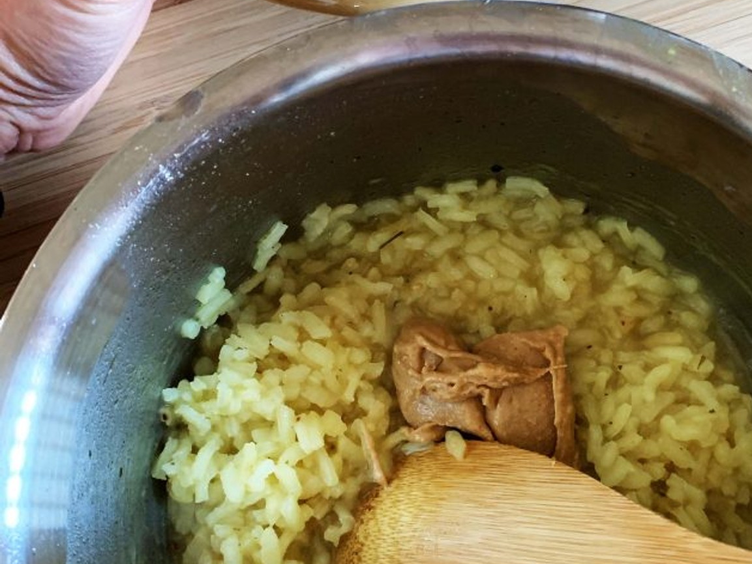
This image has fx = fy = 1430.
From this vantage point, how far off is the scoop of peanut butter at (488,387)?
Around 29.0 cm.
